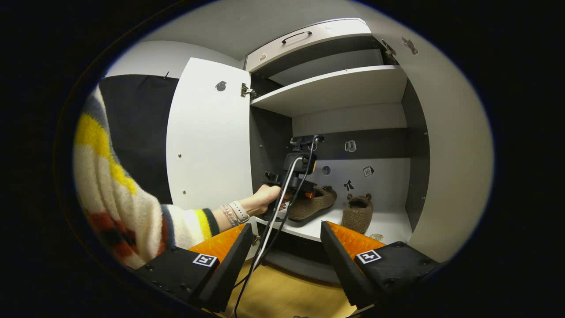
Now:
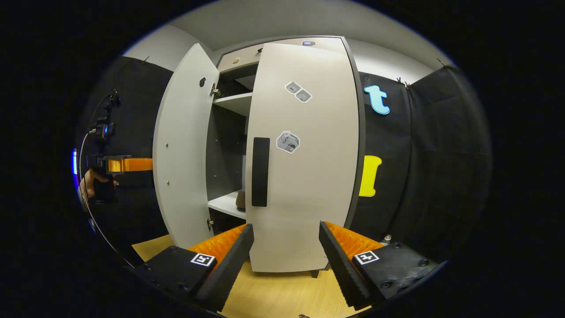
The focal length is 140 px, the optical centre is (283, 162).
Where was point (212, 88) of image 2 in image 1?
[244, 89]
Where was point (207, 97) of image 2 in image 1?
[237, 99]
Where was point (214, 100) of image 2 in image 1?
[251, 101]
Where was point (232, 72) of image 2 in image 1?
[262, 69]
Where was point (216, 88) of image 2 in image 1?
[249, 88]
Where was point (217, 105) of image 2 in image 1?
[255, 106]
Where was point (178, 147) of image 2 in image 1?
[213, 157]
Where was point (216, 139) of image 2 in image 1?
[261, 145]
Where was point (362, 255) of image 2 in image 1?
on the gripper
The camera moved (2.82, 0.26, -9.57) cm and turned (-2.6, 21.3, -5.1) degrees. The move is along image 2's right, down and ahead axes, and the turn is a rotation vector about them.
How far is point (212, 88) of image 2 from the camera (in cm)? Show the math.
In image 1: (244, 89)
Lens distortion: too large to triangulate
Depth by eye ≈ 43.2 cm
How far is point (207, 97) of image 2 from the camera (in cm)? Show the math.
In image 1: (237, 99)
Lens distortion: too large to triangulate
Depth by eye ≈ 42.2 cm
